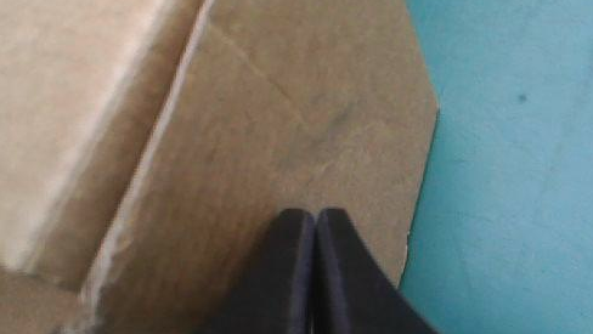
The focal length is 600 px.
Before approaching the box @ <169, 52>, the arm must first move 20 millimeters to the left and 50 millimeters up.
